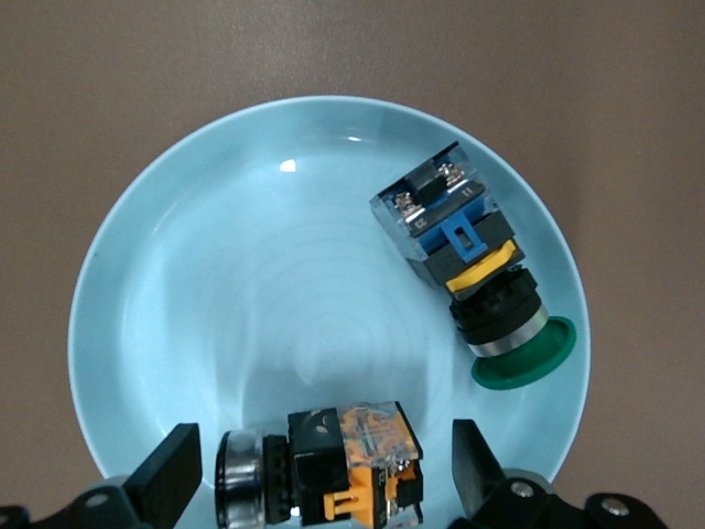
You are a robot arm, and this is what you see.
Compute the depth of the spot at (63, 38) in camera coordinates. Answer in inches. A rough figure will do.
=> 6 in
Would the spot at (193, 322) be more than 5 in from the camera in this shot? (yes/no)
=> Yes
Guess how far the spot at (328, 422) is from the lens. Answer in inches. A rough figure will do.
=> 6 in
Need depth of the spot at (169, 226) from the camera. Answer in inches. A rough figure will do.
=> 6 in
Am I right that the spot at (598, 500) is closer to the camera than the spot at (212, 434), or not? (yes/no)
=> Yes
